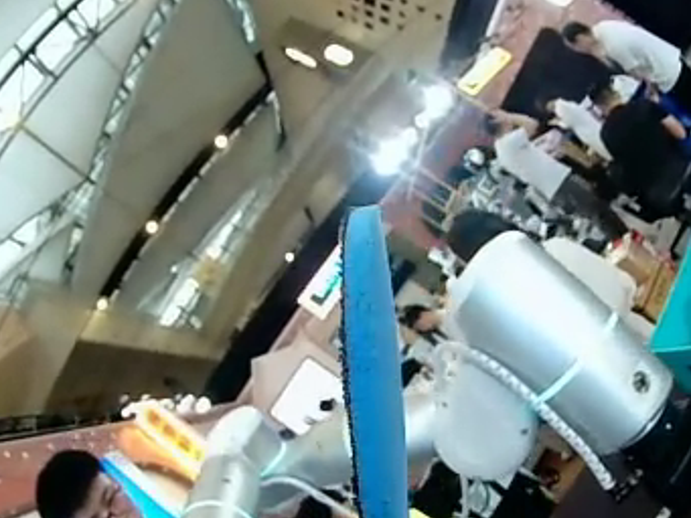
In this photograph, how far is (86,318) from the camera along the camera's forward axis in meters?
5.165

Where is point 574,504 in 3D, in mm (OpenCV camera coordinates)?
(472, 491, 678)

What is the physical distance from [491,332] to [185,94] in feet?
18.984

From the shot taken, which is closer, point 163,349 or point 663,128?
point 663,128

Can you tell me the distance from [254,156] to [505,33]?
4252 mm

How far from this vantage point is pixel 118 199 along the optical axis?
16.621 ft

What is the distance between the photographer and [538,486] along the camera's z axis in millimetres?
1295

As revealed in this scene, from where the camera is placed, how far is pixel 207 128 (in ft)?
18.826

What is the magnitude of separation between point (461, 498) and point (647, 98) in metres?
2.801

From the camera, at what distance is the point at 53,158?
4039 millimetres

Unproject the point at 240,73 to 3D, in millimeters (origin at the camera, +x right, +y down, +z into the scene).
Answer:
(-1538, -2724, 5645)

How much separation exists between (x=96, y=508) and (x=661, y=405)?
90.8 centimetres

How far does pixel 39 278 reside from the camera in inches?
173.53

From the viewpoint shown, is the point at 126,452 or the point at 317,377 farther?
the point at 317,377

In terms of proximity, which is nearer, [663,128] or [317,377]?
[663,128]

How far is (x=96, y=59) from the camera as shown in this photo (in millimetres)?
3867

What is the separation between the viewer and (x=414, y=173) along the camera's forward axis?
652.8 centimetres
